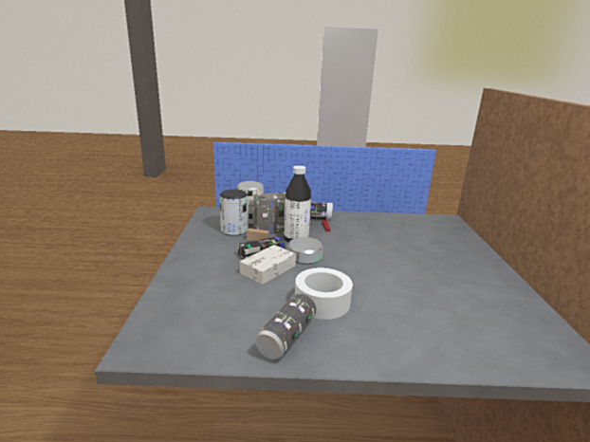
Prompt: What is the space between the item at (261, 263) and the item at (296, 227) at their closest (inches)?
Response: 3.4 inches

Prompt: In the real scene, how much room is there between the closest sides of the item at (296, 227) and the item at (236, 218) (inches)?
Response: 4.2 inches

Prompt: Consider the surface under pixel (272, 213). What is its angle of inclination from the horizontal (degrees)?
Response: 90 degrees

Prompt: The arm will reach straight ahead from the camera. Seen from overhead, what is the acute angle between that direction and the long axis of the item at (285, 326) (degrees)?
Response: 26 degrees

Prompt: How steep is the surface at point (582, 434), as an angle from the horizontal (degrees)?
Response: 90 degrees

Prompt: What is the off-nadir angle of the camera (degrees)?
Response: 68 degrees

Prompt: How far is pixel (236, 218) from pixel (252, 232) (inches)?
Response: 2.3 inches

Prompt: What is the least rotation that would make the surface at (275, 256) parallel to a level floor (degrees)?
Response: 0 degrees

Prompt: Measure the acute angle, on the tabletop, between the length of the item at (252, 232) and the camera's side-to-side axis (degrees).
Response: 14 degrees

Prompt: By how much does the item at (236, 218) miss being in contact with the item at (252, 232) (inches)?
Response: 0.9 inches

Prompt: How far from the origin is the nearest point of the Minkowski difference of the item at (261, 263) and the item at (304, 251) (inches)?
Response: 0.4 inches

